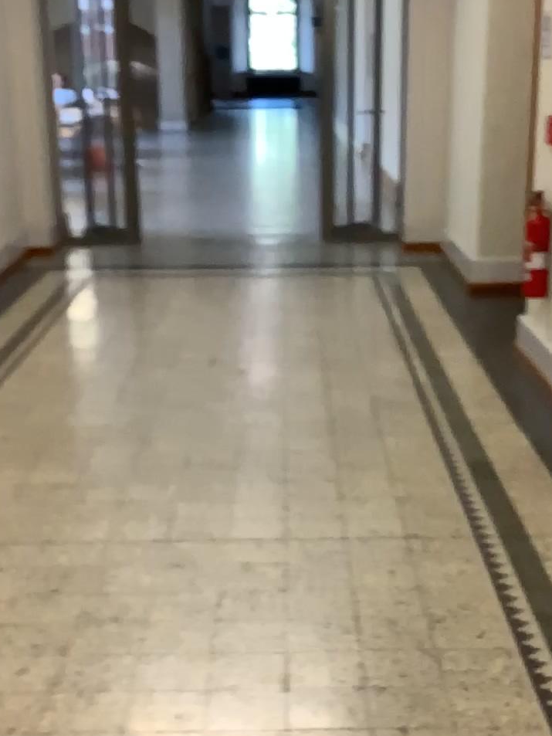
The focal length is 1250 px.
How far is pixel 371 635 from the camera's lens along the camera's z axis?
3406mm

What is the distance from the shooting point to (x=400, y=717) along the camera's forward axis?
2977mm

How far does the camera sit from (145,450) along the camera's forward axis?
16.3ft

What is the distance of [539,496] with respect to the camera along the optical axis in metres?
4.40

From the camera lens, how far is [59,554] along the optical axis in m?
3.98

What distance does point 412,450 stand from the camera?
4914 millimetres

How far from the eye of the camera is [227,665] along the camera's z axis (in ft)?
10.7
